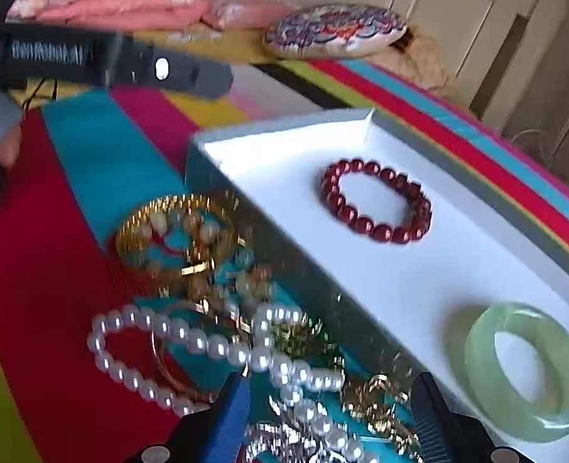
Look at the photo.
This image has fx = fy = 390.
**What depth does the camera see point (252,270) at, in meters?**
0.180 m.

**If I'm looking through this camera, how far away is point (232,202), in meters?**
0.194 m.

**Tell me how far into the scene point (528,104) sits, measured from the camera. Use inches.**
36.5 in.

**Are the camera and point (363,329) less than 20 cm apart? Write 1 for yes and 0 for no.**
1

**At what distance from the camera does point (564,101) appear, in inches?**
33.1 in.

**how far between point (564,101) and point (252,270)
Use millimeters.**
1101 mm.

